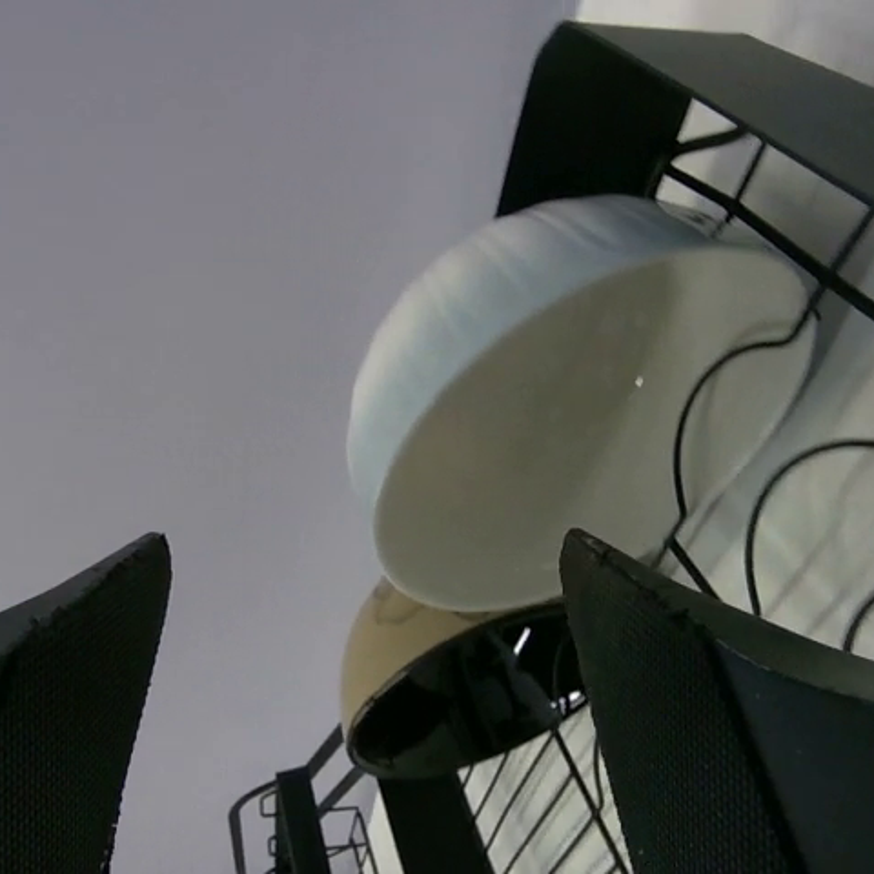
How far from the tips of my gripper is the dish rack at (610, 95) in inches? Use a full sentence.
From the end effector fingertips to the dish rack at (610, 95) it is 5.4 in.
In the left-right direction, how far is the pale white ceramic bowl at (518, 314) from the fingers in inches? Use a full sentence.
For the fingers to line up with the pale white ceramic bowl at (518, 314), the hand should shift 1.2 in right.
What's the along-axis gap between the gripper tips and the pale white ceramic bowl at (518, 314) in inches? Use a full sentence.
The along-axis distance from the fingertips to the pale white ceramic bowl at (518, 314) works out to 1.1 in.
